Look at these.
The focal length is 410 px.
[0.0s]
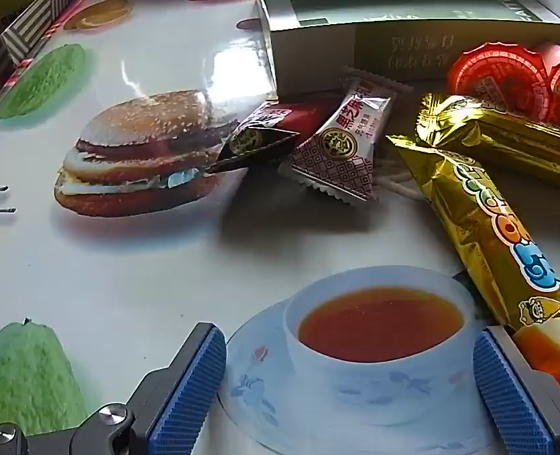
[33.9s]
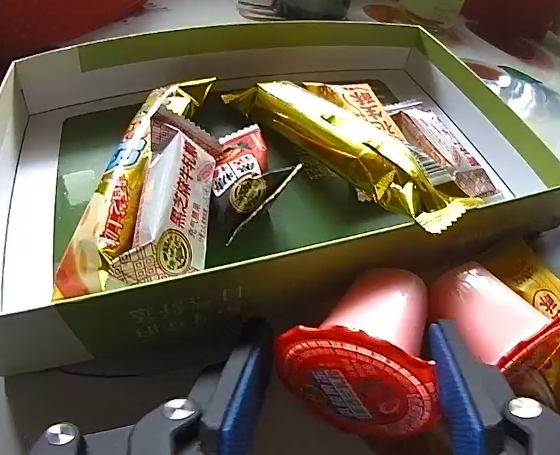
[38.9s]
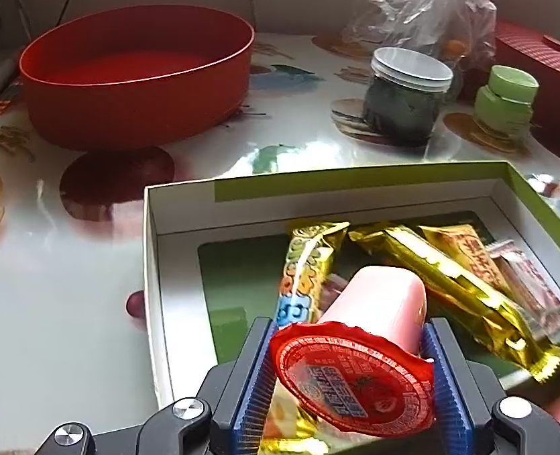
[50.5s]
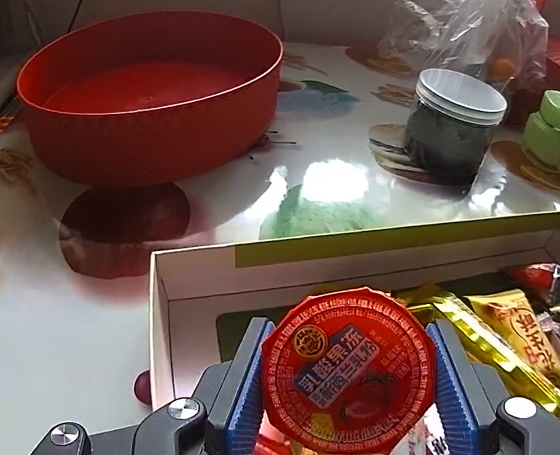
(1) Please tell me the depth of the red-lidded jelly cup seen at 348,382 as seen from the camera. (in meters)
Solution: 0.099
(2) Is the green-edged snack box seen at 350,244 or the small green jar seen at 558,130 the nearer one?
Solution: green-edged snack box
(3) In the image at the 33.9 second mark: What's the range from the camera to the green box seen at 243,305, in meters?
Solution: 0.123
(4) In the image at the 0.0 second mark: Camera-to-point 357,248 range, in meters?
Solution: 0.144
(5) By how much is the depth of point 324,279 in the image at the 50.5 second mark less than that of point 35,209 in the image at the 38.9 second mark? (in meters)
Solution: 0.033
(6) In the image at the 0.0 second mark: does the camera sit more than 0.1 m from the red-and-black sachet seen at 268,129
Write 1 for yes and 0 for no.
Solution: 1
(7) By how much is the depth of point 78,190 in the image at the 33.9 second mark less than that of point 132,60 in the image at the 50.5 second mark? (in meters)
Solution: 0.208
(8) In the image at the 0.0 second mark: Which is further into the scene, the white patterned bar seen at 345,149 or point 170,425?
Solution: white patterned bar seen at 345,149
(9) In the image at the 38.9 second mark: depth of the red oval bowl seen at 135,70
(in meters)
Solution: 0.383
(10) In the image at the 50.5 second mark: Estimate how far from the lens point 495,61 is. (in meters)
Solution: 0.335
